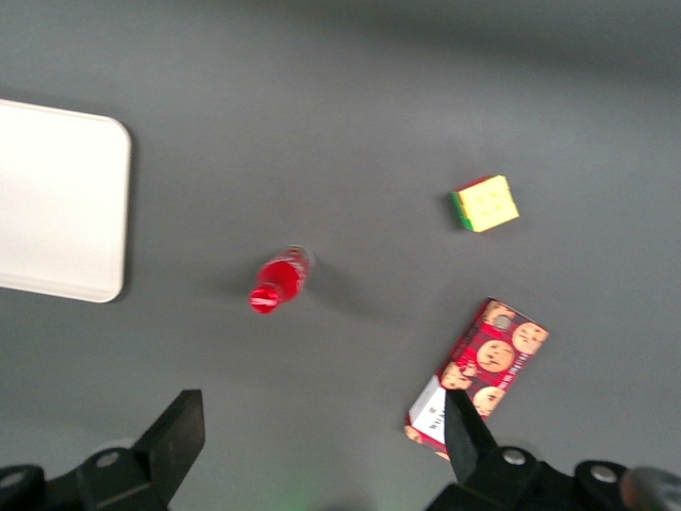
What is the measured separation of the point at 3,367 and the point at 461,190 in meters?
0.751

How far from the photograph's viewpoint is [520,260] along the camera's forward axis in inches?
23.05

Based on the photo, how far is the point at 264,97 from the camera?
1.820 ft

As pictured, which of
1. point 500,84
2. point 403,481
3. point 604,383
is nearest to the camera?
point 500,84

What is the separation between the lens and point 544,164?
0.560 metres

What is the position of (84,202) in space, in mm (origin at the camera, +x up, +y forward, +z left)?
(77, 587, 377)

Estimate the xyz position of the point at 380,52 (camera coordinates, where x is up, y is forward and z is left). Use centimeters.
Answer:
(26.9, 53.9, -4.6)

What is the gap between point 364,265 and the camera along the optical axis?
594 millimetres

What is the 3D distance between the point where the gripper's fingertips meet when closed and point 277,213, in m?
0.453

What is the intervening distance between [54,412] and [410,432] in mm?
567

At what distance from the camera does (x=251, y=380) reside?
635mm

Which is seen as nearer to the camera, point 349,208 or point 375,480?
point 349,208

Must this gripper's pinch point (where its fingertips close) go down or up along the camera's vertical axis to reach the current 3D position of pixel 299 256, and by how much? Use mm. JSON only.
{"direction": "up", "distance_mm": 53}

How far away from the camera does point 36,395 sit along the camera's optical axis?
650 mm

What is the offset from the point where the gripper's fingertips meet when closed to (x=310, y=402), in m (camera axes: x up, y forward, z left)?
(-0.176, 0.484, 0.046)

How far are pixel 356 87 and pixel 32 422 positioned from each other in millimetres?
730

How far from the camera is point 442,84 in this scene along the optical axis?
1.786 feet

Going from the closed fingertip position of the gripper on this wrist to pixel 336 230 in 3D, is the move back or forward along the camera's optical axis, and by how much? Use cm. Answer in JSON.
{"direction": "forward", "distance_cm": 43.1}

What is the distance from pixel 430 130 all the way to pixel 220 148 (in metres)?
0.290

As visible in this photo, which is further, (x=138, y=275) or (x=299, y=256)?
(x=138, y=275)

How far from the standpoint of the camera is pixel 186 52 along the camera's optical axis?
1.793ft

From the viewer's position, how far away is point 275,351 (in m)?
0.625

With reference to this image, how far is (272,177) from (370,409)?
15.04 inches

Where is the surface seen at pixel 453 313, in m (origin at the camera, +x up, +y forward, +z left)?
(-0.085, 0.604, -0.159)

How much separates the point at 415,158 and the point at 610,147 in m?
0.265

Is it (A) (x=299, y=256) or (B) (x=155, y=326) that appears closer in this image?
(A) (x=299, y=256)

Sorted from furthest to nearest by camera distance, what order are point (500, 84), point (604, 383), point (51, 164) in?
point (604, 383) > point (51, 164) > point (500, 84)
